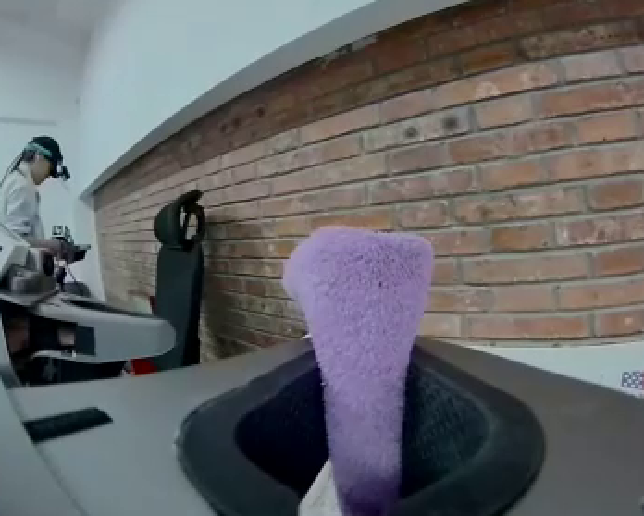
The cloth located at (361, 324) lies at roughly 0.08 m from the camera.
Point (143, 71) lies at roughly 0.96 m from the camera.
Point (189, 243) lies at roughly 0.76 m from the camera.
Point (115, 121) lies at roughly 1.25 m from the camera.
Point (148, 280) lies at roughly 1.51 m from the camera.
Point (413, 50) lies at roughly 0.46 m from the camera.
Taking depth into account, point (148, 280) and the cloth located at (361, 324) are 1.74 m apart.
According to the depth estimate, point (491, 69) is 0.38 m from the camera.
